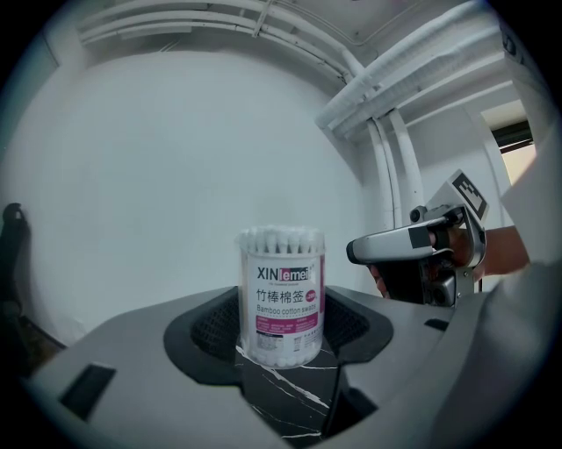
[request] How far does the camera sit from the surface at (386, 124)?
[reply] 85.6 centimetres
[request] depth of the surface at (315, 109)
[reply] 108.9 centimetres
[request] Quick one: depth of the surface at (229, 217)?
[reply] 66.2 centimetres
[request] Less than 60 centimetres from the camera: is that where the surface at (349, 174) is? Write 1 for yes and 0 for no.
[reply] 0
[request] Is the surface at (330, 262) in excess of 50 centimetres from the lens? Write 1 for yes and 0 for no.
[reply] 1
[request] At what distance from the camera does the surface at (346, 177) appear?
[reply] 115.2 centimetres
